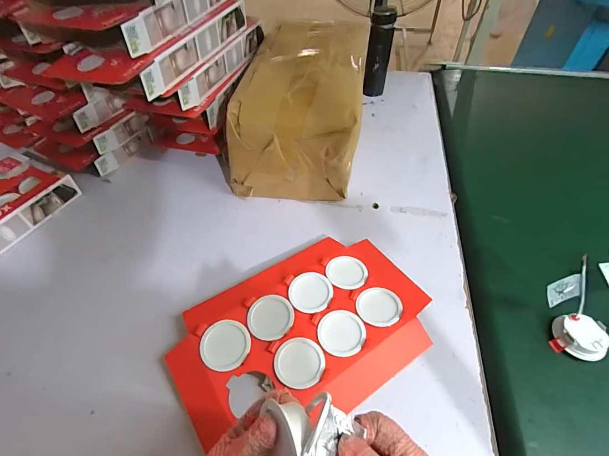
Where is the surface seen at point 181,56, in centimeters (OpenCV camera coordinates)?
(-22.2, -30.9, 59.5)

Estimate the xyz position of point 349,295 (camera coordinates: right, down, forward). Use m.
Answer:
(0.074, 0.111, 0.545)

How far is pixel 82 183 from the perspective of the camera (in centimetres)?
75.2

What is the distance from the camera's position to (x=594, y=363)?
498 mm

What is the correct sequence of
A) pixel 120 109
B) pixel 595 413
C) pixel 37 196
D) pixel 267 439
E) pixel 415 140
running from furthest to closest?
pixel 415 140
pixel 120 109
pixel 37 196
pixel 595 413
pixel 267 439

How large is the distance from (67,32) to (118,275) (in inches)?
18.29

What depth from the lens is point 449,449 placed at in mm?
435

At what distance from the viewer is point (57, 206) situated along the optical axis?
71.0 cm

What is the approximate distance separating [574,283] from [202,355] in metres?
0.561

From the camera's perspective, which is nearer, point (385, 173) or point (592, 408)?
point (592, 408)

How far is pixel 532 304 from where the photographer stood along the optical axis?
1.888 feet

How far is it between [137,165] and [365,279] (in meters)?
0.623

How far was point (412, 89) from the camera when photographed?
42.06 inches

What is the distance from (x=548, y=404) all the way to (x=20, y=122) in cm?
116.4

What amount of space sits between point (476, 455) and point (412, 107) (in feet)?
2.901

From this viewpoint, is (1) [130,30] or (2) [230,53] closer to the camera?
(1) [130,30]

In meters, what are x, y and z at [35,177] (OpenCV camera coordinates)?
(-0.577, -0.108, 0.707)

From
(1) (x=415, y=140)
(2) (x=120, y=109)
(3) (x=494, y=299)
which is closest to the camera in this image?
(3) (x=494, y=299)

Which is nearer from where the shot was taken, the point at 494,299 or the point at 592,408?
the point at 592,408

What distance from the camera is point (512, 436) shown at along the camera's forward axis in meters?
0.445

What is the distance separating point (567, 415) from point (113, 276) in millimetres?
832

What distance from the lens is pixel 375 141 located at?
2.924ft

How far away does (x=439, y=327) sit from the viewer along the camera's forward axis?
0.543 m
